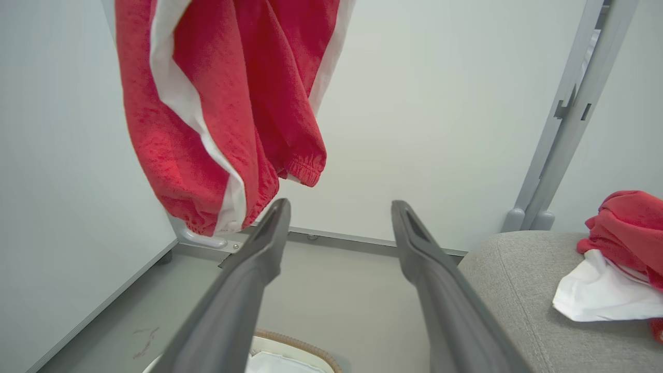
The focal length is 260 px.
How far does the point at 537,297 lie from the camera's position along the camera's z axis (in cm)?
28.4

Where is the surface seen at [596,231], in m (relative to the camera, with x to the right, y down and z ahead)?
(0.334, 0.057, 0.304)

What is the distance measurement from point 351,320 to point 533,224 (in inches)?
20.37

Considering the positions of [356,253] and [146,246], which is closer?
[146,246]

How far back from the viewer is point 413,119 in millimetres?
592

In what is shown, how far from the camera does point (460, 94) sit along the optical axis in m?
0.546

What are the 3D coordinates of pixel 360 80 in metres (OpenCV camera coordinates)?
(0.068, -0.241, 0.576)

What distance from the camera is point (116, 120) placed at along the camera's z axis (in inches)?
21.74

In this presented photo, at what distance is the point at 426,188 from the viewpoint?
66.0 centimetres

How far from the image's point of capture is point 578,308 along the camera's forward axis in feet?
0.817

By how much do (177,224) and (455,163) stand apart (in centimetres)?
78.5

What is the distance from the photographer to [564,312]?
246 millimetres

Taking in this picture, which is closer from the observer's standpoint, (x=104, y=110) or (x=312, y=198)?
(x=104, y=110)

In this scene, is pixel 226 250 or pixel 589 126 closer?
pixel 589 126

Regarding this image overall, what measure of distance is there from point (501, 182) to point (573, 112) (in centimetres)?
19.9

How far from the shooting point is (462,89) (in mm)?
542

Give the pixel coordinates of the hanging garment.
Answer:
(217, 103)

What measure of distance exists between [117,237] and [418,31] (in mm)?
816
